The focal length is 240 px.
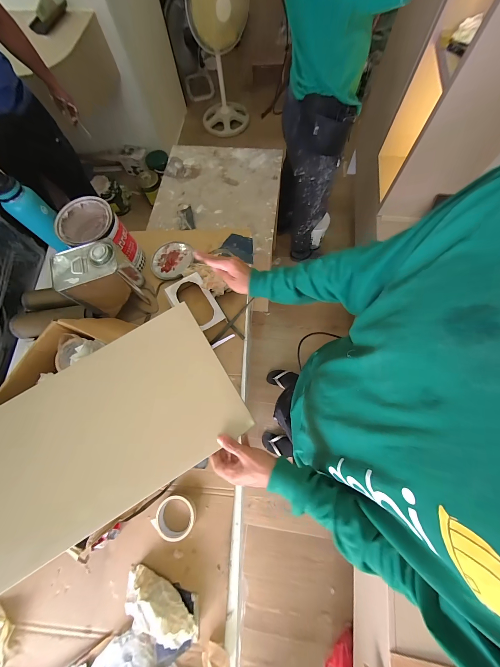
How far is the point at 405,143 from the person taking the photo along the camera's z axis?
4.049 ft

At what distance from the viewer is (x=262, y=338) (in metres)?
1.577

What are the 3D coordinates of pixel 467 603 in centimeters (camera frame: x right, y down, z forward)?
(17.3, 21.5, 19.4)

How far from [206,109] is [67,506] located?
2.827 meters

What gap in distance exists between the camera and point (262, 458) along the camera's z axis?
0.415 m

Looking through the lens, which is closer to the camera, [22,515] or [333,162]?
[22,515]

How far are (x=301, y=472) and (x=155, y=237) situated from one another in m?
0.853

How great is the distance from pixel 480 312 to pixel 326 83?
1.097m

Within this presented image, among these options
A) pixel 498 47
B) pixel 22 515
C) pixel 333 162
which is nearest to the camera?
pixel 22 515

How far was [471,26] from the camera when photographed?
2.761ft

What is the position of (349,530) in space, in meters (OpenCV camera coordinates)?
(0.143, 0.283, 0.349)

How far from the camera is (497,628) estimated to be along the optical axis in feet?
0.563

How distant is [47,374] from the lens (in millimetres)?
589

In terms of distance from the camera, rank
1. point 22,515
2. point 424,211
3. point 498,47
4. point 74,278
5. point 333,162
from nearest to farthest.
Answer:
1. point 22,515
2. point 74,278
3. point 498,47
4. point 333,162
5. point 424,211

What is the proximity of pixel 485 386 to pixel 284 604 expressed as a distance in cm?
155.3

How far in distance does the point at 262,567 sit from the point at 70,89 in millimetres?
2812

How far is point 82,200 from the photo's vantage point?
0.692 meters

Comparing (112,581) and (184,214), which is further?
(184,214)

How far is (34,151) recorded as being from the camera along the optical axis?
1010 millimetres

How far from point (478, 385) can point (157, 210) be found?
1.260 m

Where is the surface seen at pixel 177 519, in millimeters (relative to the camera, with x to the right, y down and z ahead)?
(-182, 464, 609)

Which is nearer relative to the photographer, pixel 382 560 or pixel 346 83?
pixel 382 560

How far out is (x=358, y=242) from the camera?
6.832ft
